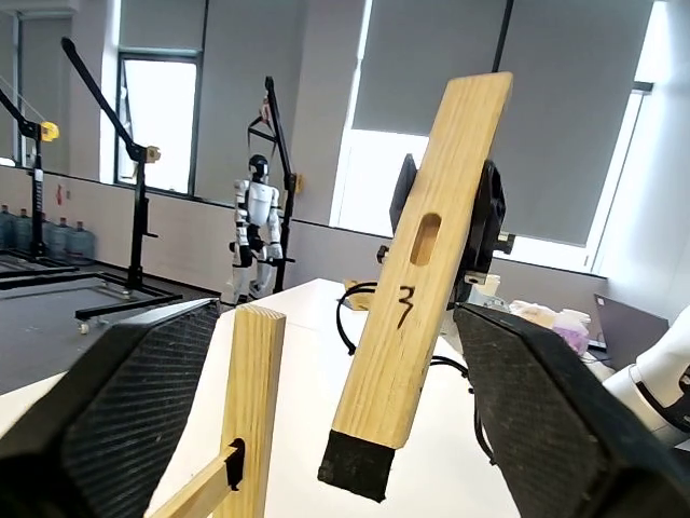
### Please report the distance between the lens and the spot at pixel (511, 426).
(A) 138 millimeters
(B) 69 millimeters
(C) 553 millimeters
(D) 276 millimeters
(B) 69 millimeters

### How far back from the lens is the held leg at (419, 281)?
(A) 168 millimeters
(B) 264 millimeters
(A) 168 millimeters

### What depth would a depth sensor at the camera report for the spot at pixel (477, 183)?
(A) 260 millimeters
(B) 180 millimeters
(B) 180 millimeters

### Determine whether the spot at pixel (149, 482) is located at a distance greater than 100 millimeters from the camera.
(A) No
(B) Yes
(A) No

### Estimate the camera's range to the spot at pixel (414, 291).
(A) 67 millimeters
(B) 106 millimeters
(C) 167 millimeters
(C) 167 millimeters

### How much further from the lens than the spot at pixel (642, 496) is the spot at pixel (671, 390)?
(A) 842 millimeters
(B) 422 millimeters
(C) 211 millimeters
(D) 106 millimeters
(C) 211 millimeters

### distance camera the spot at pixel (461, 183)
(A) 89 millimeters
(B) 179 millimeters
(B) 179 millimeters

